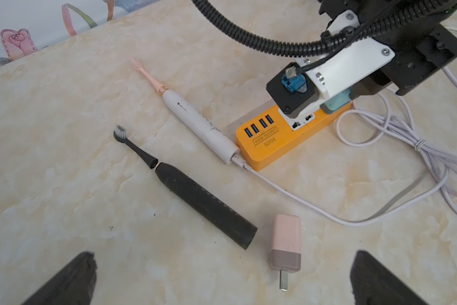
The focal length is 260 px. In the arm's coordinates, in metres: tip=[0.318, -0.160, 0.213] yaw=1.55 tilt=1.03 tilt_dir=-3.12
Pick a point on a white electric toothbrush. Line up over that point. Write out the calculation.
White electric toothbrush: pixel (203, 129)
Spot straight below the gripper: (239, 284)
Error right in the picture ~ -0.039 m
Error up in the picture ~ 0.160 m
Picture right, in the arm's axes = (cos(yaw), sin(yaw)) = (cos(1.55), sin(1.55)) = (0.021, 1.000)
Picture up, in the arm's axes = (-sin(yaw), cos(yaw)) = (-1.000, 0.021)
Move = error right * picture right + error up * picture up = -0.039 * (0.021, 1.000) + 0.160 * (-1.000, 0.021) = (-0.161, -0.036) m
New position = tip + move = (0.318, -0.160) + (-0.161, -0.036) = (0.157, -0.196) m
Distance to move = sqrt((-0.161)**2 + (-0.036)**2) = 0.165 m
Lined up already (within 0.02 m)? 0.165 >= 0.02, so no
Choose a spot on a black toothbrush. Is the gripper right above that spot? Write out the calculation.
Black toothbrush: pixel (226, 219)
Spot straight below the gripper: (239, 284)
Error right in the picture ~ -0.010 m
Error up in the picture ~ 0.055 m
Picture right, in the arm's axes = (cos(yaw), sin(yaw)) = (cos(1.55), sin(1.55)) = (0.021, 1.000)
Picture up, in the arm's axes = (-sin(yaw), cos(yaw)) = (-1.000, 0.021)
Move = error right * picture right + error up * picture up = -0.010 * (0.021, 1.000) + 0.055 * (-1.000, 0.021) = (-0.055, -0.009) m
New position = tip + move = (0.318, -0.160) + (-0.055, -0.009) = (0.263, -0.169) m
Distance to move = sqrt((-0.055)**2 + (-0.009)**2) = 0.056 m
Lined up (within 0.02 m)? 0.056 >= 0.02, so no
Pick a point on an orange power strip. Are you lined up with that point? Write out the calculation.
Orange power strip: pixel (268, 137)
Spot straight below the gripper: (239, 284)
Error right in the picture ~ 0.040 m
Error up in the picture ~ 0.140 m
Picture right, in the arm's axes = (cos(yaw), sin(yaw)) = (cos(1.55), sin(1.55)) = (0.021, 1.000)
Picture up, in the arm's axes = (-sin(yaw), cos(yaw)) = (-1.000, 0.021)
Move = error right * picture right + error up * picture up = 0.040 * (0.021, 1.000) + 0.140 * (-1.000, 0.021) = (-0.139, 0.043) m
New position = tip + move = (0.318, -0.160) + (-0.139, 0.043) = (0.179, -0.117) m
Distance to move = sqrt((-0.139)**2 + 0.043**2) = 0.145 m
Lined up (within 0.02 m)? 0.145 >= 0.02, so no
